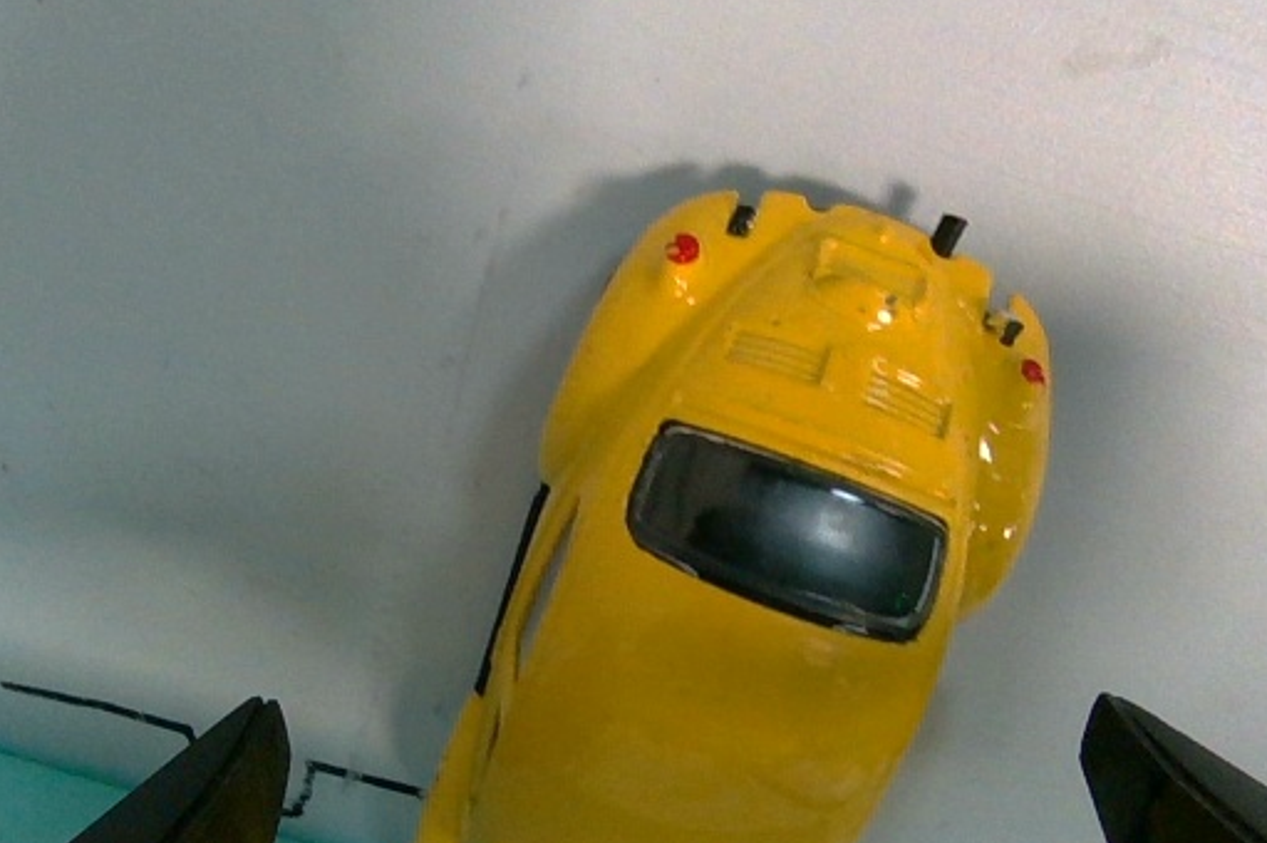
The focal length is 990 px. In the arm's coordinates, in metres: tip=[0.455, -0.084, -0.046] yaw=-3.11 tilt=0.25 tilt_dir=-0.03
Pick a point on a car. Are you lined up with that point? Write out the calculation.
Car: at (742, 608)
Spot straight below the gripper: (665, 706)
Gap right in the picture ≈ 0.007 m
Gap up in the picture ≈ 0.019 m
Picture right, in the arm's axes = (cos(yaw), sin(yaw)) = (cos(-3.11), sin(-3.11)) = (-1.000, -0.032)
Picture up, in the arm's axes = (-sin(yaw), cos(yaw)) = (0.032, -1.000)
Move = gap right * picture right + gap up * picture up = 0.007 * (-1.000, -0.032) + 0.019 * (0.032, -1.000) = (-0.006, -0.019) m
Goal = tip + move = (0.455, -0.084) + (-0.006, -0.019) = (0.449, -0.103) m
Distance to move = sqrt((-0.006)^2 + (-0.019)^2) = 0.01992 m
Lined up (within 0.02 m)? 0.01992 < 0.02, so yes
